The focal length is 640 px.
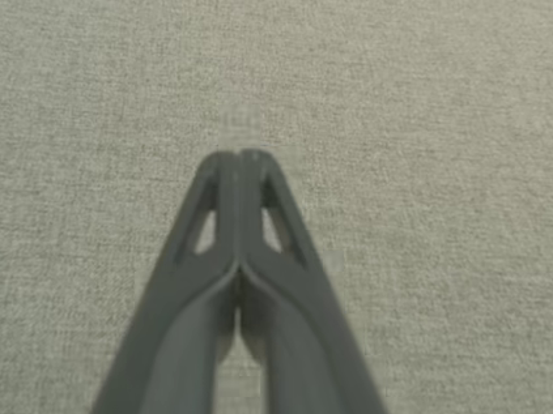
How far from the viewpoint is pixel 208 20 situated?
0.831 ft

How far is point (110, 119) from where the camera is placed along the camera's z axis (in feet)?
0.677

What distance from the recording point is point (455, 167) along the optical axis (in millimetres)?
224

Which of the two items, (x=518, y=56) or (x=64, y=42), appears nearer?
(x=64, y=42)

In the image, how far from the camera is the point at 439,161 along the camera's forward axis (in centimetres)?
22.5

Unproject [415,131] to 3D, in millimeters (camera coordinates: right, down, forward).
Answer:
(50, -28, 232)

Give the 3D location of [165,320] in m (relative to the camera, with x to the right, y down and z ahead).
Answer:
(-0.012, 0.012, 0.072)

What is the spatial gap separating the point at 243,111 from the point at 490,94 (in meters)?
0.102

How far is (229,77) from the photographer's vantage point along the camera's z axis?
23.2cm

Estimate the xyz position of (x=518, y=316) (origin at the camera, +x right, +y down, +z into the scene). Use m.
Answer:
(0.069, 0.031, 0.192)

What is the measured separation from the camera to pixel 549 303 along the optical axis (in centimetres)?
19.6

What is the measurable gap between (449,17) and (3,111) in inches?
7.85

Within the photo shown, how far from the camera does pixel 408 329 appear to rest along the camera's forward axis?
0.182 meters

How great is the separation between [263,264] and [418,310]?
0.384 ft

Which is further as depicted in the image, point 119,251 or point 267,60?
point 267,60

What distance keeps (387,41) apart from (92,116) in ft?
0.428

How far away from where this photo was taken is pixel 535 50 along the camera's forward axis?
0.933 feet

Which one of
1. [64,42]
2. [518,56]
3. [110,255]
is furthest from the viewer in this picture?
[518,56]

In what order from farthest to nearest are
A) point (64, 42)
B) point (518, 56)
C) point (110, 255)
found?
point (518, 56) > point (64, 42) > point (110, 255)

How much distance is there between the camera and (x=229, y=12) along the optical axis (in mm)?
260

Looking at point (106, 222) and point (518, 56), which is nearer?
point (106, 222)

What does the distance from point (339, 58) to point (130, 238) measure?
0.120m

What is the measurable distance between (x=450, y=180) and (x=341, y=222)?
0.149ft
